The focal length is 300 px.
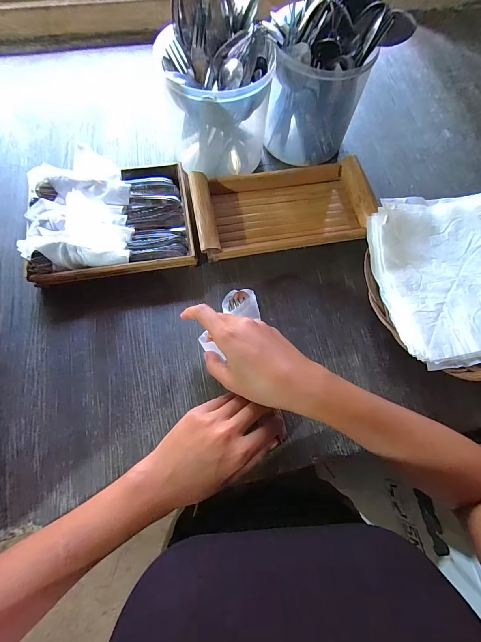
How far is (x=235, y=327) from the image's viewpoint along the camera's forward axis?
0.285 metres

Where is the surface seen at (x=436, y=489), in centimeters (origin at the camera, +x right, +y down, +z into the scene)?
(18.6, 16.0, 28.6)

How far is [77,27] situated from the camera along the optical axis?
1.851 feet

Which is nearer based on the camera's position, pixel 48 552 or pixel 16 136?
pixel 48 552

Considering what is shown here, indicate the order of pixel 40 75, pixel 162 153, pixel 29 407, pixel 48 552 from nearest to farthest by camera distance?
pixel 48 552 < pixel 29 407 < pixel 162 153 < pixel 40 75

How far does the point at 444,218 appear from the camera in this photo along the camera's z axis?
1.308ft

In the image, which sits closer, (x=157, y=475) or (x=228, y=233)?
(x=157, y=475)

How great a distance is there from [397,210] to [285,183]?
16.1cm

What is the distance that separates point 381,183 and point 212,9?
0.322m

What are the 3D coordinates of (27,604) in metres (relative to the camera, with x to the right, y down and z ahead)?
(-0.161, 0.214, 0.228)

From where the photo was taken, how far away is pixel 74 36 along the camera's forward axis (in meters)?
0.570

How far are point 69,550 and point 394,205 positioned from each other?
0.494m

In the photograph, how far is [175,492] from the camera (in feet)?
0.859

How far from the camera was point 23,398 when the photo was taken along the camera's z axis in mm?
340

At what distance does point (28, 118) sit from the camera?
1.623 ft

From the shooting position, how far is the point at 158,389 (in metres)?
0.350

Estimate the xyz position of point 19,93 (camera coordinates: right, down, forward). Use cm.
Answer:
(-37.5, -38.7, 51.3)

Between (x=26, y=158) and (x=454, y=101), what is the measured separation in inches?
28.94

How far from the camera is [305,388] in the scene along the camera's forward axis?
26.6 cm

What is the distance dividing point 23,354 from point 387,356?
0.441 meters

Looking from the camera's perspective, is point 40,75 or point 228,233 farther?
point 40,75

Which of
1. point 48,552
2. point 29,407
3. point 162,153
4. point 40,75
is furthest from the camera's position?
point 40,75

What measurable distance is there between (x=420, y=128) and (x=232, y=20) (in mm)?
363
